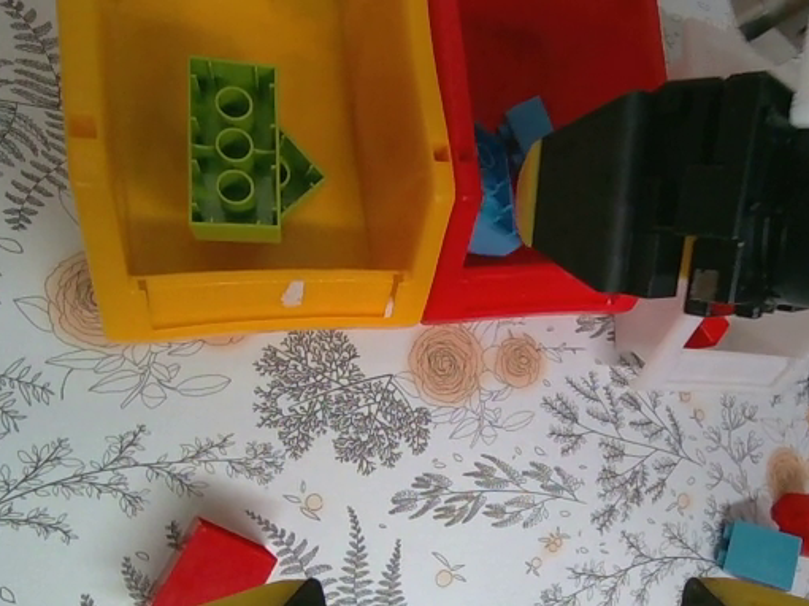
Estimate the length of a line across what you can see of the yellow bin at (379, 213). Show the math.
Real size ~ 12.1 cm
Edge pixels: (71, 172), (449, 149)
Size in the image = sqrt((449 - 71)**2 + (172 - 149)**2) = 379 px
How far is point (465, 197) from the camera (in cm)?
23.2
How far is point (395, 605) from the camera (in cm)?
28.4
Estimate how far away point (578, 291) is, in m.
0.300
